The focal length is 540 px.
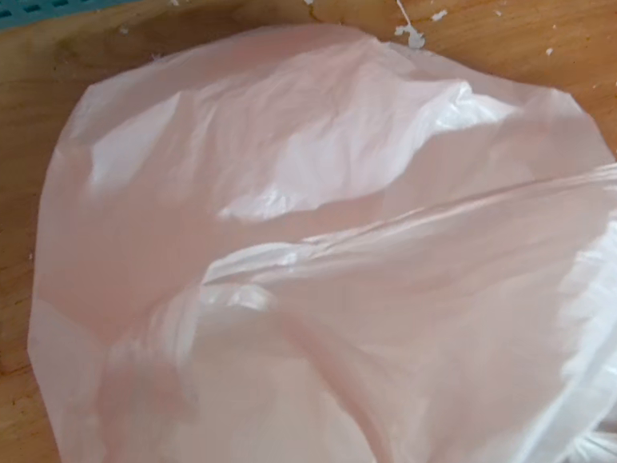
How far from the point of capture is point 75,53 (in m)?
0.262

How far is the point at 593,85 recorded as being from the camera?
0.965 feet

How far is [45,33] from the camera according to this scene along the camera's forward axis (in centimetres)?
26.2

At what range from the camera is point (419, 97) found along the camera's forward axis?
0.453ft

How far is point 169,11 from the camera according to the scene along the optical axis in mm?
271

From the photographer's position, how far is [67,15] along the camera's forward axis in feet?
0.868

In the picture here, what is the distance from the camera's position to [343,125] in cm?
13.7

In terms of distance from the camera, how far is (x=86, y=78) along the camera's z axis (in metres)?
0.261

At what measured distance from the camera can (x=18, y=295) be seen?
0.796 feet
